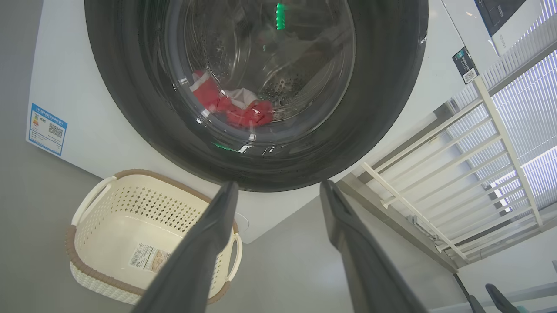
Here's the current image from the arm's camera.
Operator: Which is nearer in depth, the white railing at (435, 174) or point (280, 270)?
Options: point (280, 270) | the white railing at (435, 174)
Robot: point (280, 270)
Operator: Based on this photo, what's the distance between the white railing at (435, 174) and point (298, 129)?
Options: 267.5cm | 154.6cm
Robot: 154.6cm
Operator: If I'm looking through this camera, how far away is point (298, 129)?
Options: 41.1cm | 24.2cm
Robot: 41.1cm
Operator: Distance of point (400, 198) from the lens?
Options: 77.8cm | 163.1cm
Robot: 163.1cm
Operator: How far is point (291, 75) from where the picture was taken?
Options: 19.1cm | 41.0cm
Robot: 41.0cm
Operator: Work out how far point (291, 75) is from point (280, 270).
Options: 18.7cm | 33.5cm | 59.8cm
Robot: 59.8cm
Operator: Let me check the distance from point (387, 124) to point (400, 198).
Options: 22.9cm | 43.4cm | 82.2cm | 155.5cm
Robot: 155.5cm
Operator: what is distance between point (63, 79) and point (451, 77)
Options: 66.4cm | 33.5cm | 131.8cm
Robot: 66.4cm
